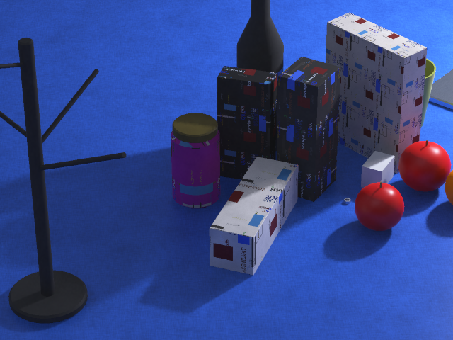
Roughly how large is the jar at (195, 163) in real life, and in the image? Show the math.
True span ~ 15.0 cm
Opposite edges: (195, 112), (195, 208)
Apparent span = 208 - 112 = 96 px
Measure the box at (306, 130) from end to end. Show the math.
True span ~ 22.4 cm
Opposite edges: (304, 199), (310, 58)
Apparent span = sqrt((310 - 304)**2 + (199 - 58)**2) = 141 px
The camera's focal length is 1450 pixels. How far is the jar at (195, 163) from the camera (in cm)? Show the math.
Depth = focal length * true span / apparent span = 1450 * 15.0 / 96 = 226.6 cm
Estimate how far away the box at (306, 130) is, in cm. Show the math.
Depth = focal length * true span / apparent span = 1450 * 22.4 / 141 = 230.4 cm
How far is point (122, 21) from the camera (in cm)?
283.7
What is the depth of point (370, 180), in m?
2.324
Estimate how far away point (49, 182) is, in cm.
235.6
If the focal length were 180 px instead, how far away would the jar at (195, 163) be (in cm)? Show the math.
Depth = focal length * true span / apparent span = 180 * 15.0 / 96 = 28.1 cm
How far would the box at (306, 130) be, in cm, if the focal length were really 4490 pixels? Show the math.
Depth = focal length * true span / apparent span = 4490 * 22.4 / 141 = 713.3 cm
